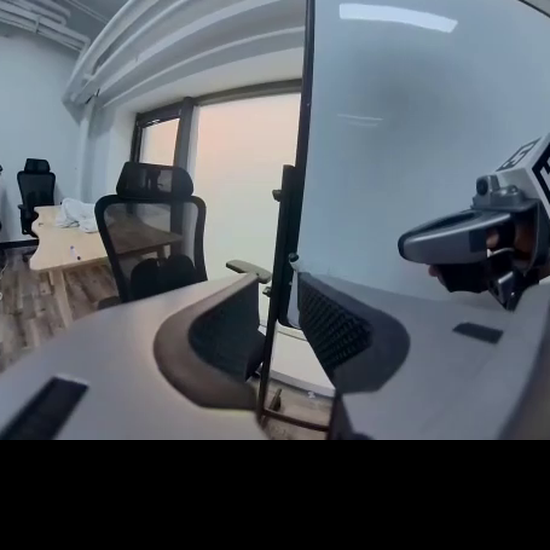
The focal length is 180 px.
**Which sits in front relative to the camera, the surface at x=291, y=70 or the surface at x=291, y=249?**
surface at x=291, y=249

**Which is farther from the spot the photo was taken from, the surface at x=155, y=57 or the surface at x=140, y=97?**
surface at x=140, y=97

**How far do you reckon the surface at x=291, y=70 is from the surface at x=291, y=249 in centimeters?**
105.6

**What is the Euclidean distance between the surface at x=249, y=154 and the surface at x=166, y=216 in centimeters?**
68.0

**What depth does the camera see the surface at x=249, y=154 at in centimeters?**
117.9

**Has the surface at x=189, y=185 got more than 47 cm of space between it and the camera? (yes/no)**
yes

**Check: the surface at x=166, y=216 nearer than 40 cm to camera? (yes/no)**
no

